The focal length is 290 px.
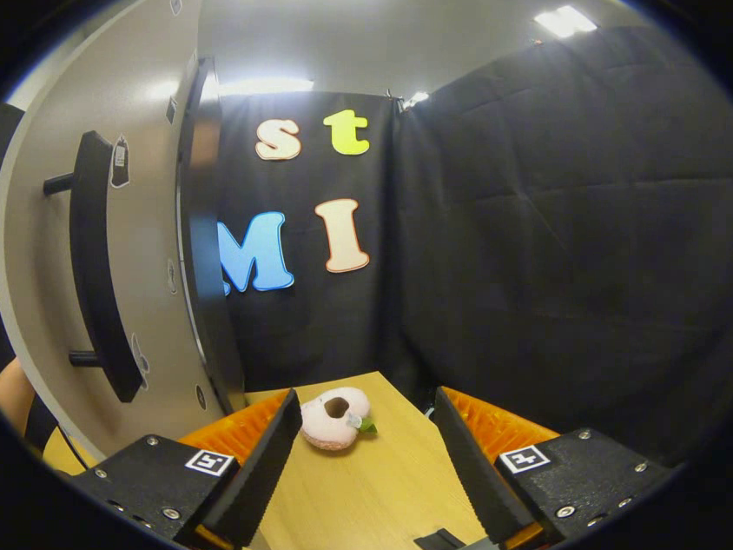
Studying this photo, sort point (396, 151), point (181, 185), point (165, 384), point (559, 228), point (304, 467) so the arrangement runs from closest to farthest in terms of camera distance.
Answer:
point (165, 384)
point (181, 185)
point (304, 467)
point (559, 228)
point (396, 151)

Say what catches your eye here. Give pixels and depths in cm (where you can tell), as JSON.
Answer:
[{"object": "pink donut-shaped toy", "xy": [334, 407], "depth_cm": 51.9}, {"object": "wooden table", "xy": [365, 505]}, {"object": "open cabinet door", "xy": [147, 236], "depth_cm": 20.9}]

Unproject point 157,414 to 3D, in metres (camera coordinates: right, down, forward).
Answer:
(-0.168, 0.129, 0.146)

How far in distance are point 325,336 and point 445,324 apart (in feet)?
1.263

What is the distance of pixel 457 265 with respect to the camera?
780 millimetres

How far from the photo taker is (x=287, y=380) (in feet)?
2.710

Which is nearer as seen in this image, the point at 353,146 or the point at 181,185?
the point at 181,185

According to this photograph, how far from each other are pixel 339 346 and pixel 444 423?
31.25 inches

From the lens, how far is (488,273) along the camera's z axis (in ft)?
2.283

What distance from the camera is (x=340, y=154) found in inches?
36.44

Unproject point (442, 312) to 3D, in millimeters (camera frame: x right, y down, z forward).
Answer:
(235, 132, 825)

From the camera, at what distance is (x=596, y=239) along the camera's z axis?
0.452 m

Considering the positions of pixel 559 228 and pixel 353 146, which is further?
pixel 353 146

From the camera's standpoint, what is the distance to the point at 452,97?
2.409ft

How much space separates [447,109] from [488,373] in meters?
0.967

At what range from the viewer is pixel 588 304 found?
1.547 ft

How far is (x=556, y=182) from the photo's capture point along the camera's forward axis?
1.698 feet

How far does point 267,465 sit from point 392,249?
0.913 metres
